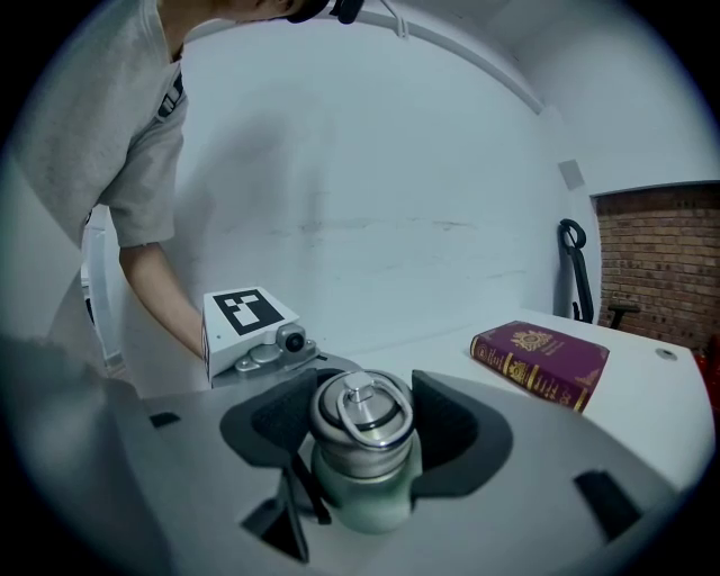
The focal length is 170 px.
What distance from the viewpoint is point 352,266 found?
0.363 m

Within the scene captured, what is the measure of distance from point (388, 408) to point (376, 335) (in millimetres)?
329

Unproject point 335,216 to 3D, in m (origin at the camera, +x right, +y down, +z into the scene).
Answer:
(-0.057, -0.153, 0.346)

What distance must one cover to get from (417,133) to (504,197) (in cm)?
38.6

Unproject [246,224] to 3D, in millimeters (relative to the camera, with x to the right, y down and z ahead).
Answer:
(-243, -133, 306)

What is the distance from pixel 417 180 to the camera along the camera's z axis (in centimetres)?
38.2

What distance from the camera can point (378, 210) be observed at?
0.366m

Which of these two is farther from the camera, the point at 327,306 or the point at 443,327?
the point at 443,327

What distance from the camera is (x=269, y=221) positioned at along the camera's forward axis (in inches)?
12.45

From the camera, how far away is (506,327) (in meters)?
0.299

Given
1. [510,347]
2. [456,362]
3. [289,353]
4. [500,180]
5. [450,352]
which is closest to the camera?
[289,353]

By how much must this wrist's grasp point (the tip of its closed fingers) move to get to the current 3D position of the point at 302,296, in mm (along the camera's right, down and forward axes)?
(-120, -35, 238)

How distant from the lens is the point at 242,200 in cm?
29.8

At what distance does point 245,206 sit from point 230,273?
14.8cm

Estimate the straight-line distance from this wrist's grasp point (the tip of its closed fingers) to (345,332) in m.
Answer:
0.271

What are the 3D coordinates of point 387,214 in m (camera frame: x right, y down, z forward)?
(0.058, -0.169, 0.371)

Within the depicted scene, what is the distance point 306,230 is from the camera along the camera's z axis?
1.101 feet

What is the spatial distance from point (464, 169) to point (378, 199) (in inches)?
12.76

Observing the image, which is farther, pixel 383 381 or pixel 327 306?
pixel 327 306

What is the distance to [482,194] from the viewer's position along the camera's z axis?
0.437 m

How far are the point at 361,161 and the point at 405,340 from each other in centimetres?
44.8

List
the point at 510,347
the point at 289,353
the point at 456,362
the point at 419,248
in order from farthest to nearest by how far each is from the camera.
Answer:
the point at 419,248 → the point at 456,362 → the point at 510,347 → the point at 289,353

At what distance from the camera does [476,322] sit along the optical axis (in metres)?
0.463

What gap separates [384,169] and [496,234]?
1.367 ft

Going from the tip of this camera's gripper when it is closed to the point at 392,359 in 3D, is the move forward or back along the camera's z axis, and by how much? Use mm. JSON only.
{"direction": "forward", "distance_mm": 237}

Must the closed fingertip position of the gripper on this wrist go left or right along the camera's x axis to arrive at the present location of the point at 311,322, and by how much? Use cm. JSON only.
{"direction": "left", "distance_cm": 10.4}

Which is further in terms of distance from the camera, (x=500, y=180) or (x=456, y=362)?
(x=500, y=180)
